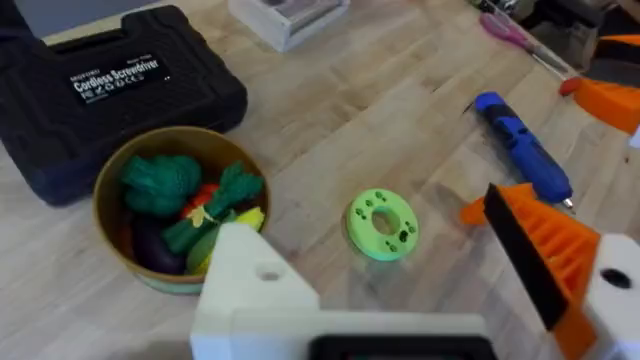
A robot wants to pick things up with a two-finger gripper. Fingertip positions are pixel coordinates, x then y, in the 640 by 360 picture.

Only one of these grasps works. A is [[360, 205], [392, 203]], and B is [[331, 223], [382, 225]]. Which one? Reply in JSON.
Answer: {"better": "B", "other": "too_narrow"}

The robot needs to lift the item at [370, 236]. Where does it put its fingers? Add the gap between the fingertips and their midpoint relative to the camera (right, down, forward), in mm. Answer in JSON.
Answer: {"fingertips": [[379, 225], [410, 260]], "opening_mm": 55, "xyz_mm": [94, 72, 442]}

